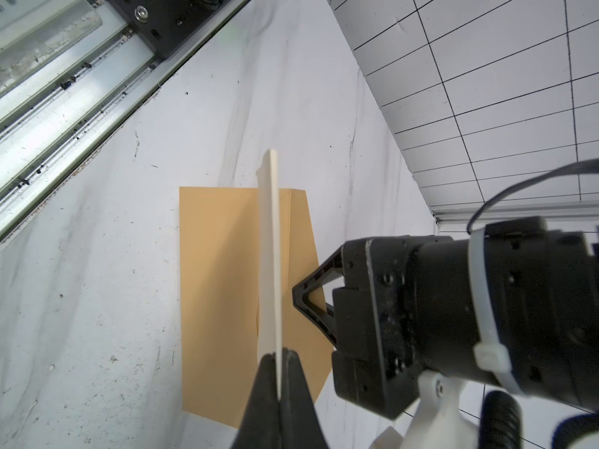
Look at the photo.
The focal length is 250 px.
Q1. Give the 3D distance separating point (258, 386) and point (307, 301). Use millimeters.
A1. 122 millimeters

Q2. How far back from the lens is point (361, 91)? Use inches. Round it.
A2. 21 inches

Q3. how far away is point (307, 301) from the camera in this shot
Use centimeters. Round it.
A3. 19 centimeters

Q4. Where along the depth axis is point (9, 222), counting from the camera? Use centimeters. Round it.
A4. 17 centimeters

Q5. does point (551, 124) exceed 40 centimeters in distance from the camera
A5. Yep

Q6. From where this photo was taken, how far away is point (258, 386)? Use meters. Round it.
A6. 0.07 meters

